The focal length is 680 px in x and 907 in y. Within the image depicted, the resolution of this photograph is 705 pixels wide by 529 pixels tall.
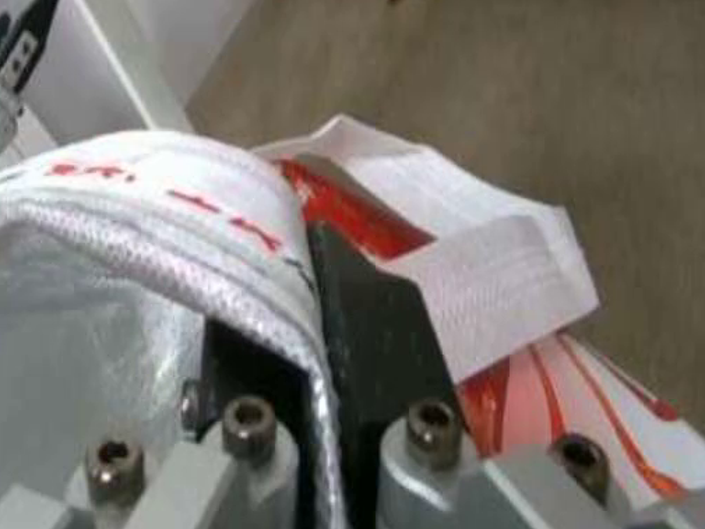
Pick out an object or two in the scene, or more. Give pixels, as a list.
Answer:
- white loop handle (487,265)

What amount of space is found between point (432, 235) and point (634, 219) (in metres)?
0.775

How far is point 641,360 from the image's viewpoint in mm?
810

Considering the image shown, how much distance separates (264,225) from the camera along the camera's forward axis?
12.3 centimetres

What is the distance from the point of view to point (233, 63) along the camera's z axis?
147.0 centimetres

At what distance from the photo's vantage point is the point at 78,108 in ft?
4.436

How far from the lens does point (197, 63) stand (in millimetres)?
1476

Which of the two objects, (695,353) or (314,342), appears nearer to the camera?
(314,342)

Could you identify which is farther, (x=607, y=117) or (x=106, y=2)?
(x=607, y=117)

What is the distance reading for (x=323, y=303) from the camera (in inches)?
4.65

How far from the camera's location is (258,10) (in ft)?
4.990

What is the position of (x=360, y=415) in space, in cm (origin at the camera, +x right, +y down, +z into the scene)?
(0.1, 1.6, 9.5)

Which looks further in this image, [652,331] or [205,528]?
[652,331]

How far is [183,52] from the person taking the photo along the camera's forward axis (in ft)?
4.730

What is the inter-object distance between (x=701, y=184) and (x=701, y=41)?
0.613ft

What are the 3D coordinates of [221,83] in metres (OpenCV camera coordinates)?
(-0.293, -0.299, 1.457)

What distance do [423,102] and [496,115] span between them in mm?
132

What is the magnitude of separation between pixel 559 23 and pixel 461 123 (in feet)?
0.625
